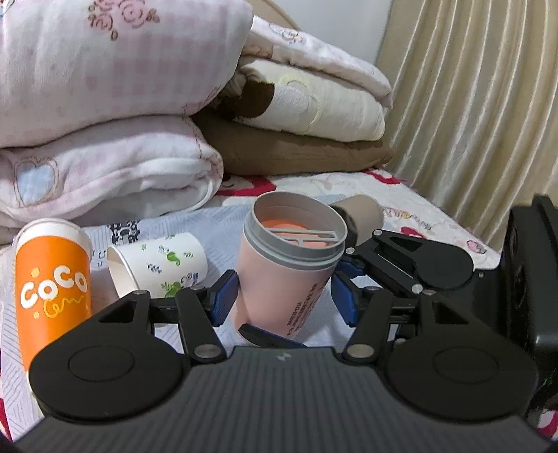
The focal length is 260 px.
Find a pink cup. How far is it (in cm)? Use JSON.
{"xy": [291, 260], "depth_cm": 12.4}
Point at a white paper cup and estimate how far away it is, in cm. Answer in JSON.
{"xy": [165, 265], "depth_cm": 19.4}
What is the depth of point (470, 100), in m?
0.801
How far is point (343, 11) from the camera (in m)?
0.910
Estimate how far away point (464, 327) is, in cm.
6.0
